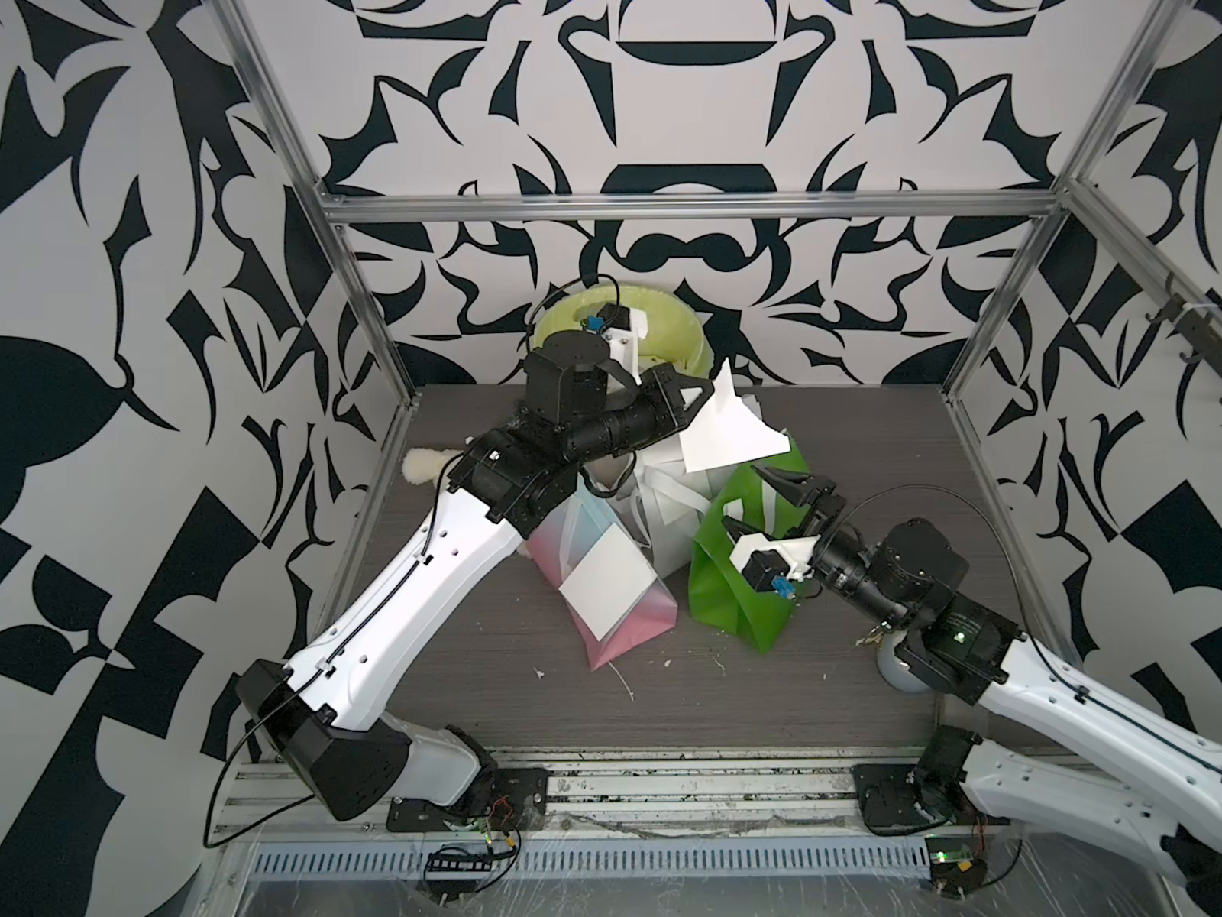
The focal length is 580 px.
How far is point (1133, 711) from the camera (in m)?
0.46
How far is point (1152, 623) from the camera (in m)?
0.68
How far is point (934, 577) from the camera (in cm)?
48.1
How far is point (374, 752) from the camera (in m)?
0.42
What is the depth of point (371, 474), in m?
1.17
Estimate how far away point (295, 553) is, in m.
0.91
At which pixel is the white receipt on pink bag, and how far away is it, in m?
(607, 582), 0.783 m
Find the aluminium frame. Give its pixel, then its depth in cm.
(816, 782), 76.7 cm
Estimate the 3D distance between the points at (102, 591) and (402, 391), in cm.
72.3
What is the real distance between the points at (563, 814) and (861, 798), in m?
0.39
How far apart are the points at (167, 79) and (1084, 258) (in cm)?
126.2
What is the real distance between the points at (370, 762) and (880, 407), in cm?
115.0
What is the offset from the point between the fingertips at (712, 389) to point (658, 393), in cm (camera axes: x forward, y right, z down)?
-8.6, -6.1, 1.3
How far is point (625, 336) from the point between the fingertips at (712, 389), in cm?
11.7
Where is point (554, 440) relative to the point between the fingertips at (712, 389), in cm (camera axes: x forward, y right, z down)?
-15.4, -14.9, 5.9
